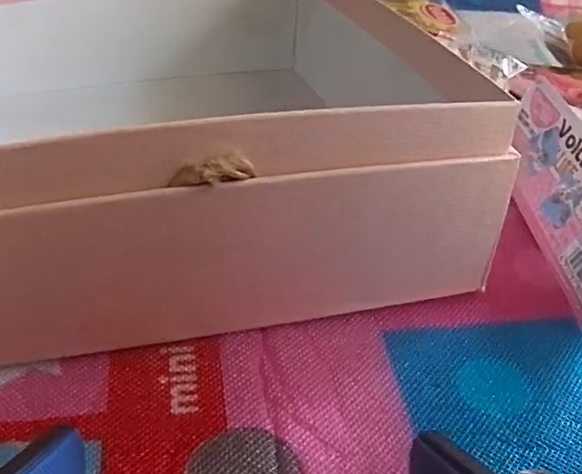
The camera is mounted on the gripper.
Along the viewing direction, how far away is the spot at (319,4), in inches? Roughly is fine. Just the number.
12
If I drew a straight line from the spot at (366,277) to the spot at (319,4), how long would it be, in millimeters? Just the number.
155
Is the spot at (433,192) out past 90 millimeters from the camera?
Yes.
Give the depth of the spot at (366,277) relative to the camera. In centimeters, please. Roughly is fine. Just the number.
20
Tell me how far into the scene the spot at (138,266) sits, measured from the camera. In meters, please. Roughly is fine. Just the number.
0.17
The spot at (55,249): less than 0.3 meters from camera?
Yes.
